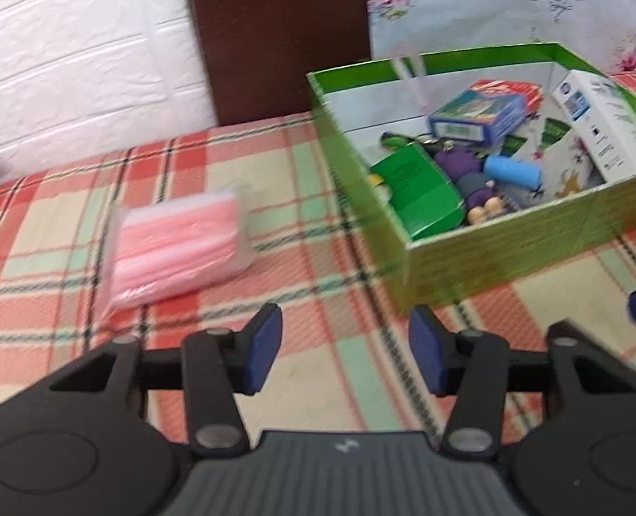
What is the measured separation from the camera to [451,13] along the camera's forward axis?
14.50 inches

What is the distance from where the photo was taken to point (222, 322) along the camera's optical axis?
0.261 m

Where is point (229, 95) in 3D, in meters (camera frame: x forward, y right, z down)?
(0.401, -0.091, -0.162)

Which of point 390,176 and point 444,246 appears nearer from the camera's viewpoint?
point 444,246

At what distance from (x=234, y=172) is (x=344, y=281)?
15.5 cm

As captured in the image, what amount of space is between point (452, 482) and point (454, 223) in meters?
0.218

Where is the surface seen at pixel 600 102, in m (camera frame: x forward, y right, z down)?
(0.262, 0.219, -0.116)

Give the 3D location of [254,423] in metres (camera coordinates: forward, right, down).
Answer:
(0.217, -0.035, 0.090)

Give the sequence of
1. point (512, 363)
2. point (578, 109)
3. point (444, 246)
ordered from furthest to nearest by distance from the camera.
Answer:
point (578, 109)
point (444, 246)
point (512, 363)

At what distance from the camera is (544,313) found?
23.9cm

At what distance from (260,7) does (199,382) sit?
364 millimetres

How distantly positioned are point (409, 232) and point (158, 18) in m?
0.308

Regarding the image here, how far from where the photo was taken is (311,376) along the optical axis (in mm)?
232

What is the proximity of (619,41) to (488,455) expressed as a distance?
2.010 ft

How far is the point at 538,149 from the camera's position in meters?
0.277

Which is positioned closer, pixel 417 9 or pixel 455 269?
pixel 455 269

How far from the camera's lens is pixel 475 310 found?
0.813 feet

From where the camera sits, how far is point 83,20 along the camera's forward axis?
1.047ft

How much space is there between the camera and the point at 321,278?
27.5 centimetres

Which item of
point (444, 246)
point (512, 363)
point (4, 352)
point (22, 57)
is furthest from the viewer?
point (22, 57)

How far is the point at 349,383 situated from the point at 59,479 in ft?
0.623

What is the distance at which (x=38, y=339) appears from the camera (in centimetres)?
25.7

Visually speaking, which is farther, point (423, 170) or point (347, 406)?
point (423, 170)
